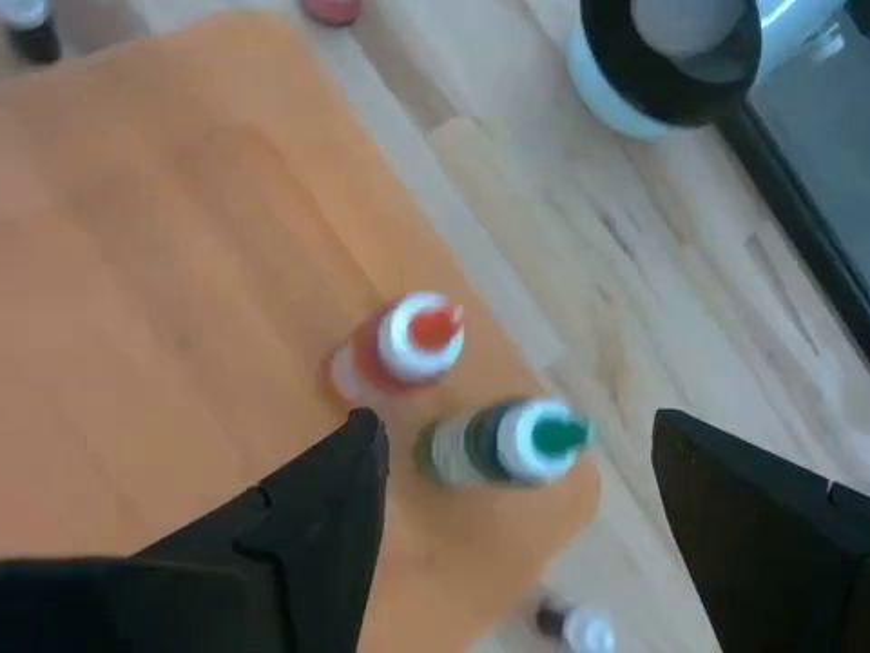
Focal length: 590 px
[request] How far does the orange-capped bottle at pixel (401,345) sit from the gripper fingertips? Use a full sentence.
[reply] The Euclidean distance from the gripper fingertips to the orange-capped bottle at pixel (401,345) is 0.097 metres.
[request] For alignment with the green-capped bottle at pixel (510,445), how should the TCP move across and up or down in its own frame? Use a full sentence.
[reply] Aligning the claw with the green-capped bottle at pixel (510,445) in the gripper's own frame takes 0.005 metres to the right and 0.058 metres down.
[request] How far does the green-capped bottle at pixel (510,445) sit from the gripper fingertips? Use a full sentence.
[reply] The Euclidean distance from the gripper fingertips to the green-capped bottle at pixel (510,445) is 0.106 metres.
